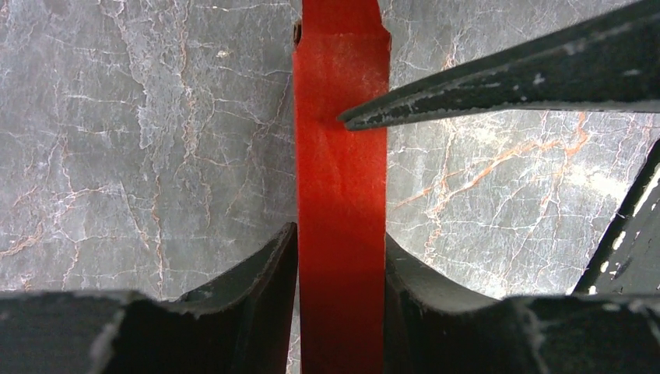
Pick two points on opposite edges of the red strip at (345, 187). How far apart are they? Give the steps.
Physical size ~ 2.3 cm
Edges: (297, 187), (384, 187)
Apparent size = 384 - 297 = 87 px
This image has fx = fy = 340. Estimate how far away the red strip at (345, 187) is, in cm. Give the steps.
Distance = focal length * physical size / apparent size = 340 * 2.3 / 87 = 9.0 cm
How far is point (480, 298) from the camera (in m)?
0.07
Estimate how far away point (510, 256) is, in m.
0.19
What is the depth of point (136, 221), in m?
0.17
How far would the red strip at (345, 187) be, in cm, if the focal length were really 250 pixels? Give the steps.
Distance = focal length * physical size / apparent size = 250 * 2.3 / 87 = 6.6 cm
